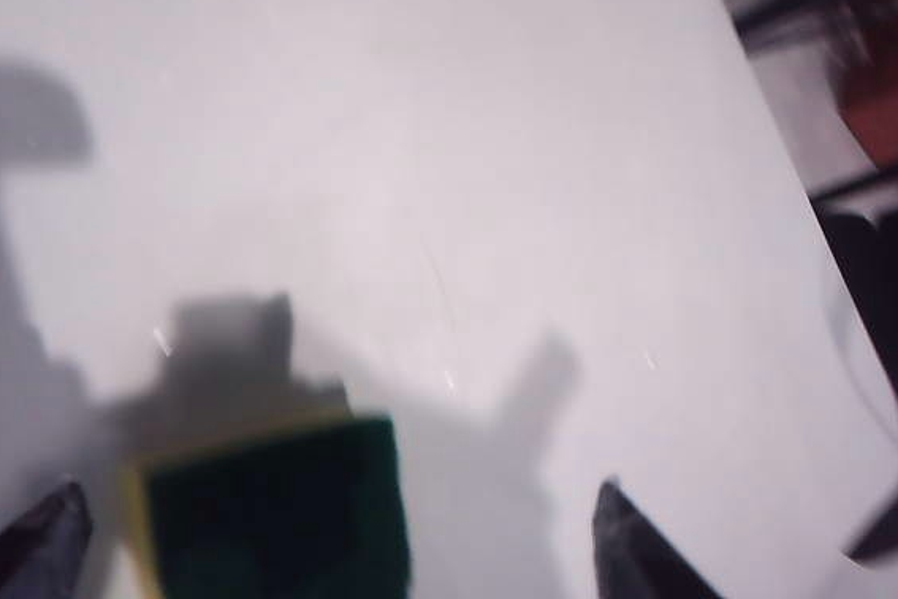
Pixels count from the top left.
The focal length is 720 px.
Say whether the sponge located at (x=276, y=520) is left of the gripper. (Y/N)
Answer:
Y
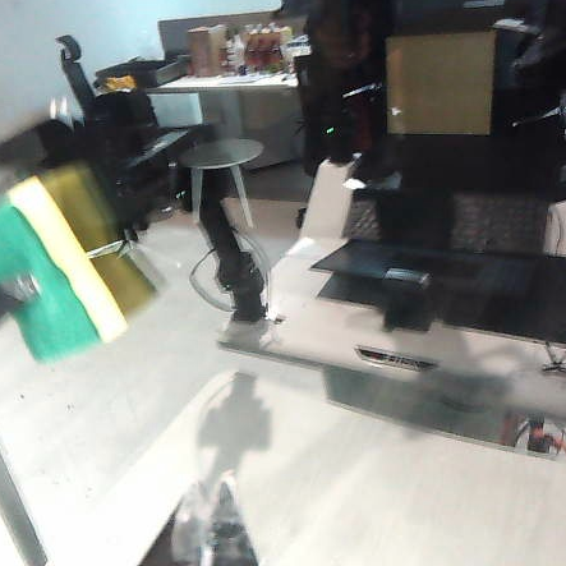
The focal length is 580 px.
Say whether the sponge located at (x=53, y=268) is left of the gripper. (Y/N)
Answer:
Y
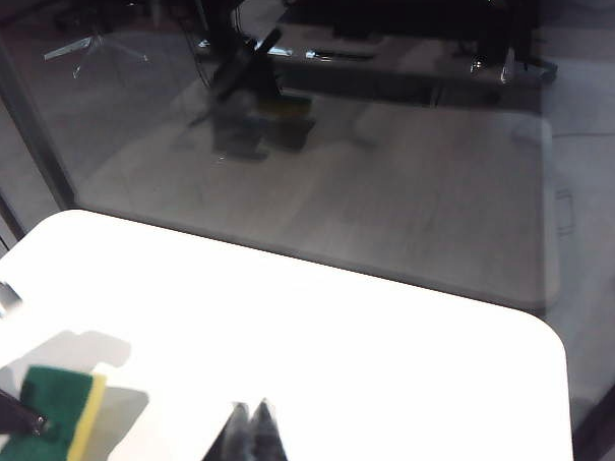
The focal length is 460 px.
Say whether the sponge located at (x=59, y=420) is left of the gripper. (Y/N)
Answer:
Y
